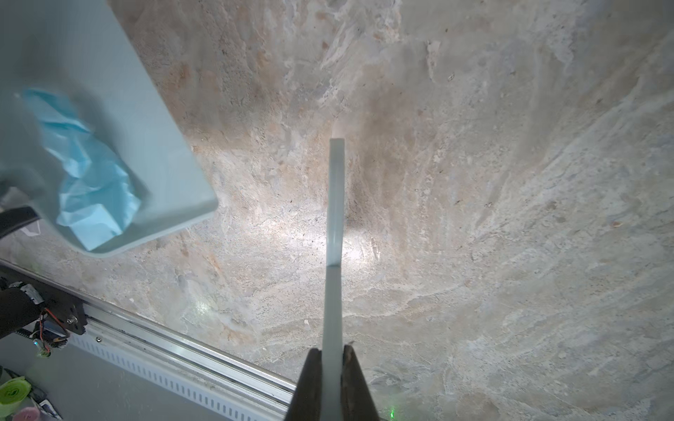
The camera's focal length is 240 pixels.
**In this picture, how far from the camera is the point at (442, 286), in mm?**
The point at (442, 286) is at a depth of 223mm.

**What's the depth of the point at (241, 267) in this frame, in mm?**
The point at (241, 267) is at a depth of 278mm.

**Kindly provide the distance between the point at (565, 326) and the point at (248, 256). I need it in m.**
From the point at (565, 326) to the point at (248, 256) it is 0.309m.

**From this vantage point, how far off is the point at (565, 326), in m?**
Along the camera's viewing axis, the point at (565, 326) is 0.206m out.

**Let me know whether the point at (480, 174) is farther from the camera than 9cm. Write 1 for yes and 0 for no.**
1

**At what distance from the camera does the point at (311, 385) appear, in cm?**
The point at (311, 385) has a depth from the camera of 6.9cm.

